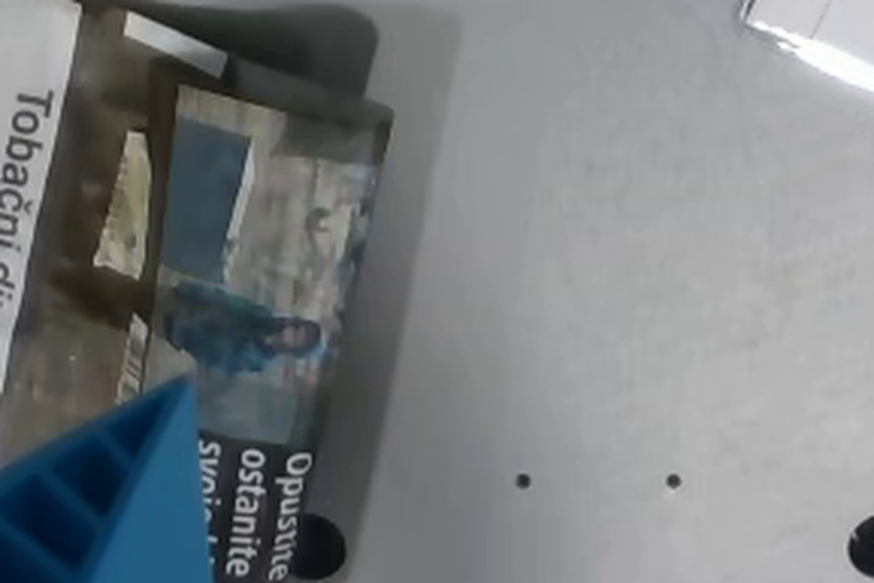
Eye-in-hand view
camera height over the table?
15.3 inches
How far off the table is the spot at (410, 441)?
0.0 inches
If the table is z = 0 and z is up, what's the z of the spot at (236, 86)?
0.6 inches
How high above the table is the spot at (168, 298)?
0.9 inches
